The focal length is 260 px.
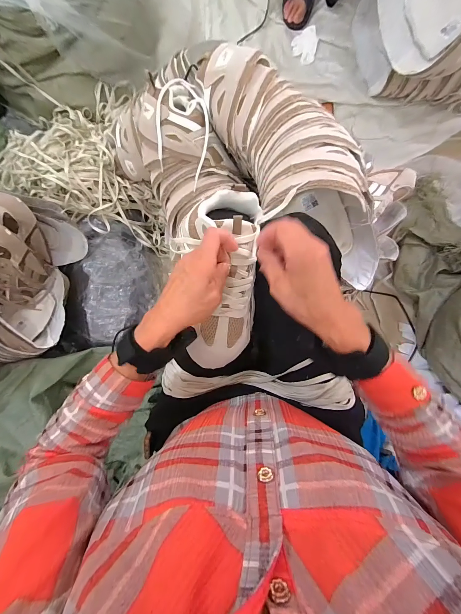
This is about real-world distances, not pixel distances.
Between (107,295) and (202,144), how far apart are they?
17.45 inches

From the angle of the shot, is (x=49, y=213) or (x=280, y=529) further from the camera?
(x=49, y=213)

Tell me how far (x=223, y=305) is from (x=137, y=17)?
2.940ft

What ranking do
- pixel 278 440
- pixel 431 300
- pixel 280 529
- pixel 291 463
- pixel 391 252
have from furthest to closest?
pixel 431 300
pixel 391 252
pixel 278 440
pixel 291 463
pixel 280 529

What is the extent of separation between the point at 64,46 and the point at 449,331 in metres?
1.182

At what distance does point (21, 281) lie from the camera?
61.2 centimetres

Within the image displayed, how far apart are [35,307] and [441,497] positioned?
83.1 cm

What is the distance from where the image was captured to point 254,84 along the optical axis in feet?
1.315

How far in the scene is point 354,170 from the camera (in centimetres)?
35.6

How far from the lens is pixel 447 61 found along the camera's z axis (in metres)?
0.537

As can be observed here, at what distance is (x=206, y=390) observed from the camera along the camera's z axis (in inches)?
16.17

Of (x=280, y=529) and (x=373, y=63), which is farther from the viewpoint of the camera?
(x=373, y=63)

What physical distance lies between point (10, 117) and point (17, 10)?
0.267 m

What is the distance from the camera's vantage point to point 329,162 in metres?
0.356

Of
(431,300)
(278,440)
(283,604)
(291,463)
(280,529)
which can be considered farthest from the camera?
(431,300)

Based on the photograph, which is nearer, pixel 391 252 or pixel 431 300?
pixel 391 252

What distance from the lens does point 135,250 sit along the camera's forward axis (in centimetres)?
73.5

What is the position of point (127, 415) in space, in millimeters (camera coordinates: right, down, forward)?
(-123, 130, 311)

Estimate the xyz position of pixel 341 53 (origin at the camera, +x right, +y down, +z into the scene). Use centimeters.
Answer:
(31.3, -71.5, 73.6)

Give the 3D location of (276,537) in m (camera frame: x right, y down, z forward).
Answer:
(0.029, 0.148, 0.168)

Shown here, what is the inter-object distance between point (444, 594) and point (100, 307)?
0.723 metres

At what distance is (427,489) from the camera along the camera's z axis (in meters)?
0.240

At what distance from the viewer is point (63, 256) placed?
0.680m
